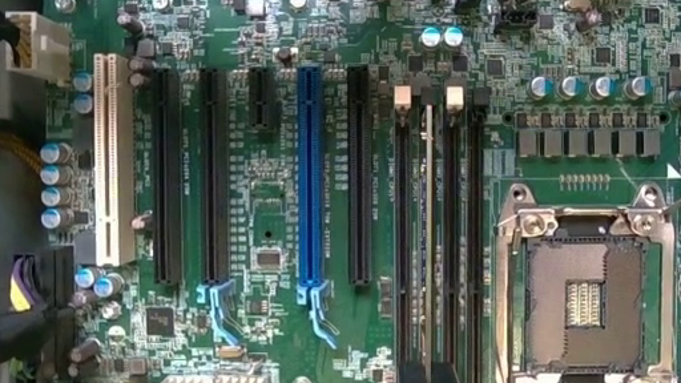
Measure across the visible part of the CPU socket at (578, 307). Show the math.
Actual span: about 7.8 cm
Edge pixels: (493, 308), (674, 307)
Apparent span = sqrt((674 - 493)^2 + (308 - 307)^2) = 181 px
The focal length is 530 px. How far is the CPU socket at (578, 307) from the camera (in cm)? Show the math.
Distance from the camera = focal length * actual span / apparent span = 530 * 7.8 / 181 = 22.8 cm
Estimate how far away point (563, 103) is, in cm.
22.2
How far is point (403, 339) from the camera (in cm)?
22.3
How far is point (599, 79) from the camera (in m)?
0.21
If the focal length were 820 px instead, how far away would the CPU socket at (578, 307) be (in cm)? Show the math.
Distance from the camera = focal length * actual span / apparent span = 820 * 7.8 / 181 = 35.3 cm
